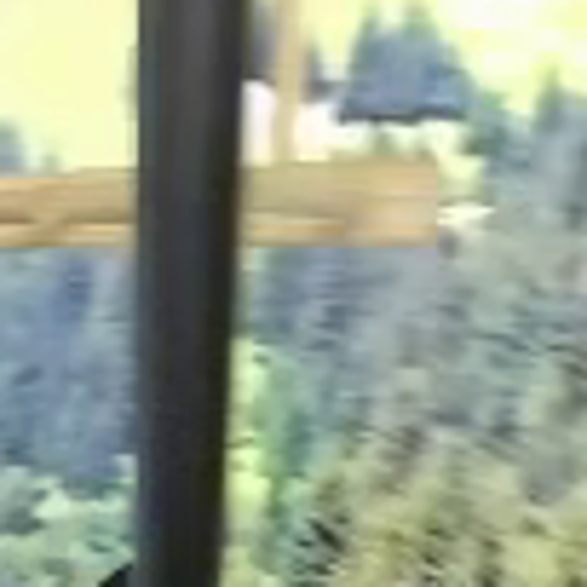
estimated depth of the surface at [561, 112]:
0.343m.
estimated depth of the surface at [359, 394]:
0.356m.
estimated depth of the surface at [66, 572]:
0.383m.
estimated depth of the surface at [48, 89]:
0.388m.
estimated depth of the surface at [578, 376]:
0.338m.
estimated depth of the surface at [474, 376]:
0.346m.
